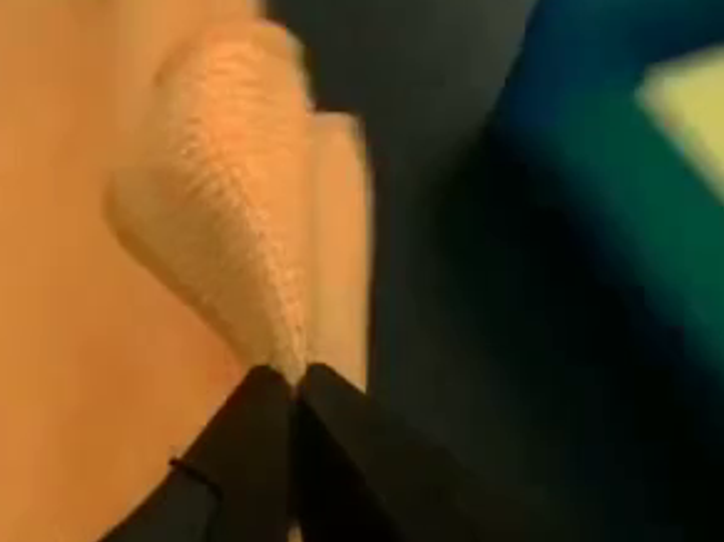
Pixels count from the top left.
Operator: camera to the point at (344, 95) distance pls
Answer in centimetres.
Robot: 33.4 centimetres
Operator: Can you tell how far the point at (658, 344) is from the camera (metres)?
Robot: 0.299 metres
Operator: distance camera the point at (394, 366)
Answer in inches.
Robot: 10.4 inches
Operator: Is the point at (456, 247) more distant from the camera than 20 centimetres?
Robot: yep
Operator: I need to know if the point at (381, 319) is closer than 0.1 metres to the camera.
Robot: nope
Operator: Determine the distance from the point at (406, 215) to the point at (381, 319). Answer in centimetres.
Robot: 5.1 centimetres
